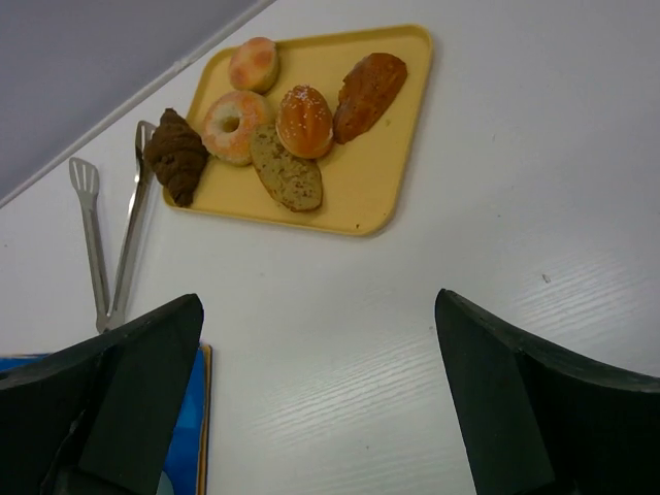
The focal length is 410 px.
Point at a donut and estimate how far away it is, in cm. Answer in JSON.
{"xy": [234, 116], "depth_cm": 43.9}
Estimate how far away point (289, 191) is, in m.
0.381
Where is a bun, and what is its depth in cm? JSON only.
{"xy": [303, 123], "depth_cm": 37.1}
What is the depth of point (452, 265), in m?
0.324
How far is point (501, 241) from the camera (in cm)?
31.2
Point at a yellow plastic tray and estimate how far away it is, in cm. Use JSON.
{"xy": [363, 169], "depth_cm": 38.3}
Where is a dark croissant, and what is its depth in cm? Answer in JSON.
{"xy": [175, 152], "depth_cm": 45.2}
